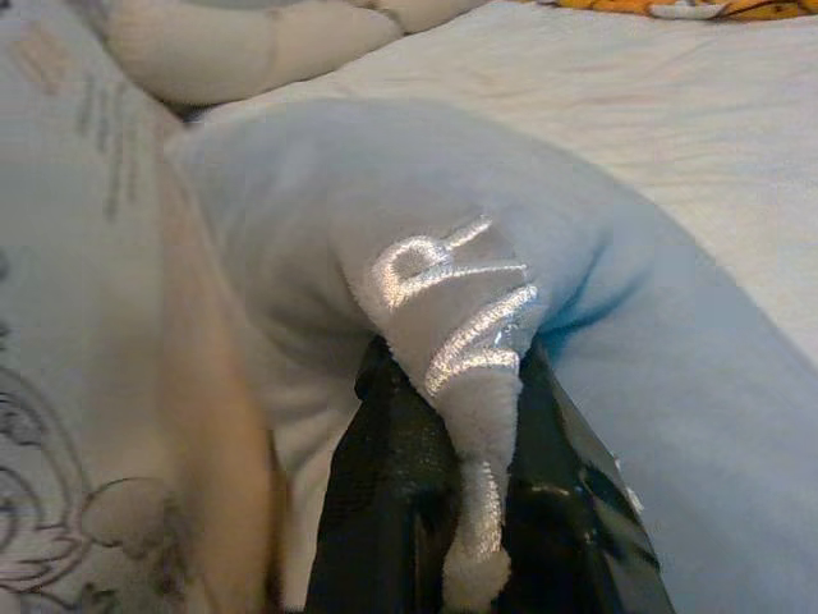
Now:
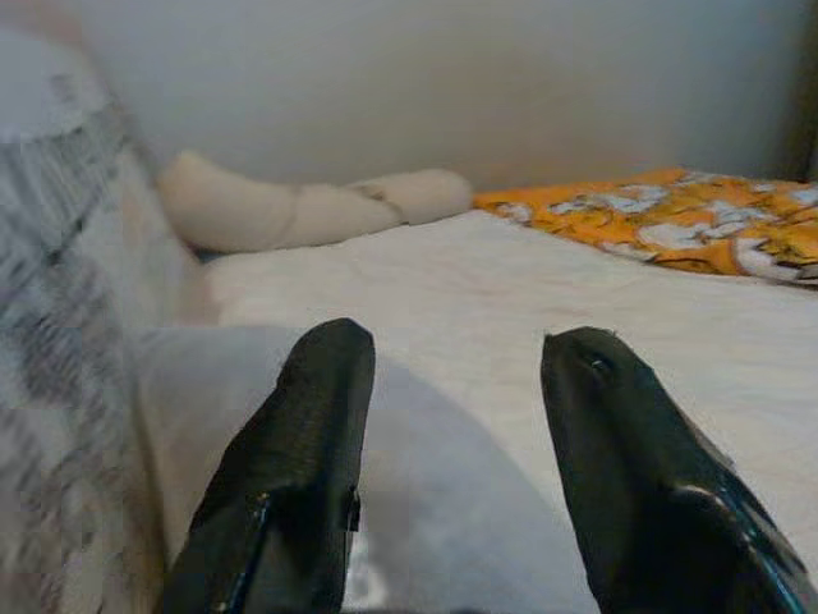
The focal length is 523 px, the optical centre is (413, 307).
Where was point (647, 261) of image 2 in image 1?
[712, 18]
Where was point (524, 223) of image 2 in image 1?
[550, 4]
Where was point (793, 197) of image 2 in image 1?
out of view
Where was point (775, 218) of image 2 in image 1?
out of view
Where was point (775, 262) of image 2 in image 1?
out of view
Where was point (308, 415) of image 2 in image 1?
on the gripper
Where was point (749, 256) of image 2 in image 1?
out of view
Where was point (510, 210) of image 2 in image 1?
out of view
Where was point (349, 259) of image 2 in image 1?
[345, 86]
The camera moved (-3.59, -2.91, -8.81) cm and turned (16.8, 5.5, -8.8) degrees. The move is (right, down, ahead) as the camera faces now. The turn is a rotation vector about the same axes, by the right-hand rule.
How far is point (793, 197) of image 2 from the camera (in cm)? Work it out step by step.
In image 1: out of view, so can't triangulate
Depth by eye ≈ 130.2 cm
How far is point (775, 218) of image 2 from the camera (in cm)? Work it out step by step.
In image 1: out of view, so can't triangulate
Depth by eye ≈ 114.5 cm
